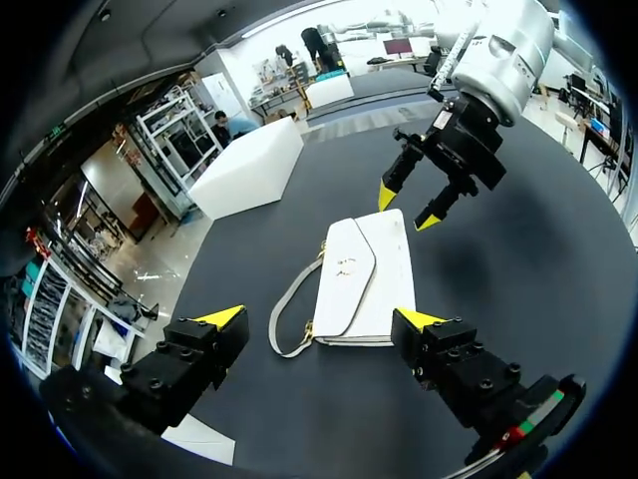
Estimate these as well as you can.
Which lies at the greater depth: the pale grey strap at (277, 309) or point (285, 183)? point (285, 183)
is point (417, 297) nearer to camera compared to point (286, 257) yes
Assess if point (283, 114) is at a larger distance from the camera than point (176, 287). yes
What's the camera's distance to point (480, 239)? 28.9 cm
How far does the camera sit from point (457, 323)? 7.3 cm
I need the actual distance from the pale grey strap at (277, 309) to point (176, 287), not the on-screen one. 232.5 cm
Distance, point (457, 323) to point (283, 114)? 554.5 cm
